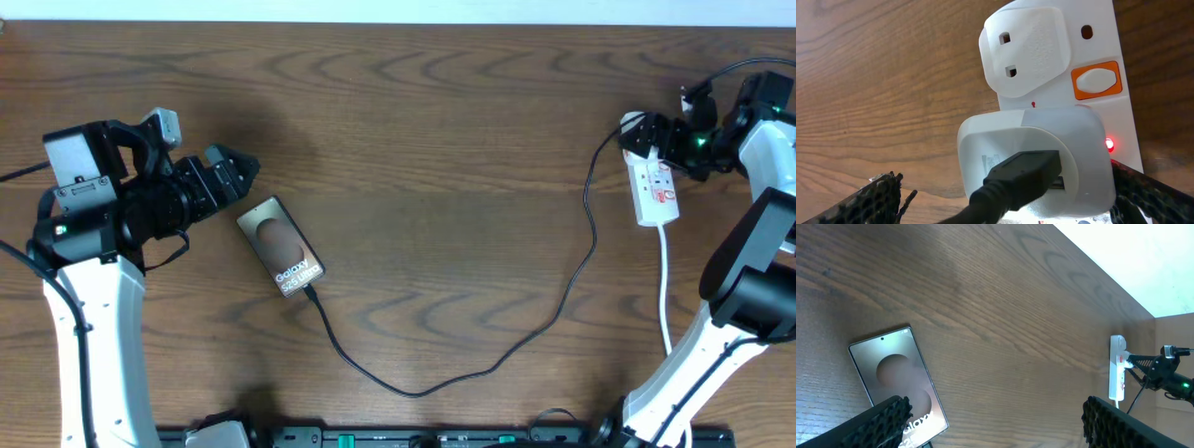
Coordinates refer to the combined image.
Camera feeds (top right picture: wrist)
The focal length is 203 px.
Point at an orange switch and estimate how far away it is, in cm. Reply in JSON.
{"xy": [1096, 81], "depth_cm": 9.5}
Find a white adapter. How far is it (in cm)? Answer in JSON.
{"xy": [1040, 135], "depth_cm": 7.5}
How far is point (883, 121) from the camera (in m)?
0.21
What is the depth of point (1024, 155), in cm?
7.1
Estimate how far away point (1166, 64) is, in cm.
10.1
